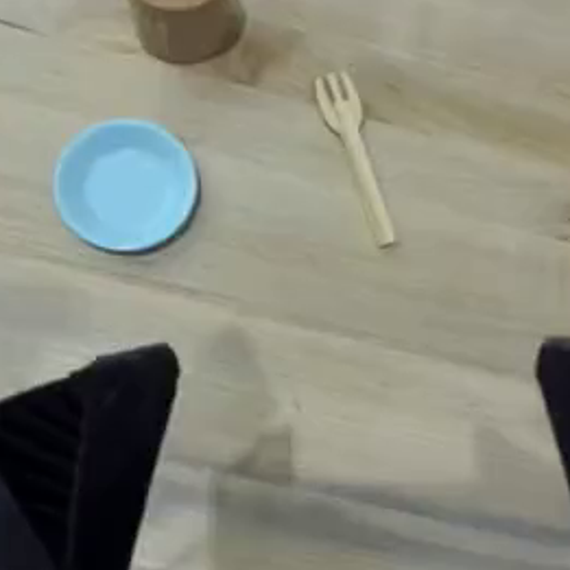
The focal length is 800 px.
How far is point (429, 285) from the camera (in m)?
0.473
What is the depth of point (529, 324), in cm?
47.6
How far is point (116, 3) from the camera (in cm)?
48.5
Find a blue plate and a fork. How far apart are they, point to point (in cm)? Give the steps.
Blue plate: at (125, 173), depth ≈ 45.8 cm
Fork: at (337, 97), depth ≈ 48.5 cm
Offset in the image plane ≈ 13.1 cm
Depth offset = 48.5 − 45.8 = 2.7 cm
Distance = √(offset in the image plane² + depth offset²) = √(13.1² + 2.7²) = 13.4 cm
